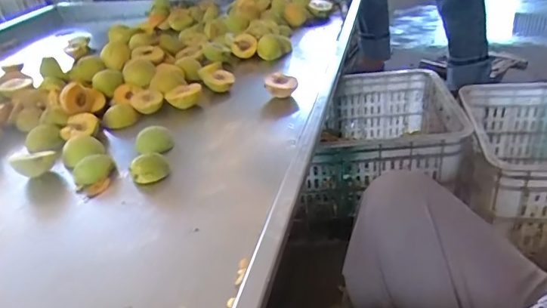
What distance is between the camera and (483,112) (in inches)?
39.55

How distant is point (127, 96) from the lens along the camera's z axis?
82.5 cm

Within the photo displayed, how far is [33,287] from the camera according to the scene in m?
0.491

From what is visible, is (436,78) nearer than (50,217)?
No

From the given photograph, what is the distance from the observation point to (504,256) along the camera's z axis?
0.428 metres

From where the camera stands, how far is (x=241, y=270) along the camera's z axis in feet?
1.468

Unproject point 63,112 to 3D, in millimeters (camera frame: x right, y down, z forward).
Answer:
(-366, -73, 778)

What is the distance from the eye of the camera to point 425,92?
3.689ft

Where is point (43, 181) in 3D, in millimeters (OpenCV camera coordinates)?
(-343, 41, 668)

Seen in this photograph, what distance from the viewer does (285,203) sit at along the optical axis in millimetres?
472

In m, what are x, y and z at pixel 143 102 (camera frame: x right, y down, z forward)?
(-0.235, -0.094, 0.810)

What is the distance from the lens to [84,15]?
1.609 m

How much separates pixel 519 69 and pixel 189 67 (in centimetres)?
104.7

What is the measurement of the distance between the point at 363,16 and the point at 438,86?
1.715ft

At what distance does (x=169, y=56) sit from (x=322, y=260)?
569 mm

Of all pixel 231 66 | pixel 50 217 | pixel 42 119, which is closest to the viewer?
pixel 50 217

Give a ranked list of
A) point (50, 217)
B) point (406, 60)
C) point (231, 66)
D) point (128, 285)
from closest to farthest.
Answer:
point (128, 285)
point (50, 217)
point (231, 66)
point (406, 60)

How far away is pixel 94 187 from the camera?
61.2 cm

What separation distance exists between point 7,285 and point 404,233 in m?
0.438

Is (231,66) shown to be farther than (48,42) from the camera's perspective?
No

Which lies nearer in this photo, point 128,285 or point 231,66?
point 128,285

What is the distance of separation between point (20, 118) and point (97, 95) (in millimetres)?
140

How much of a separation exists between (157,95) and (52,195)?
0.270 m
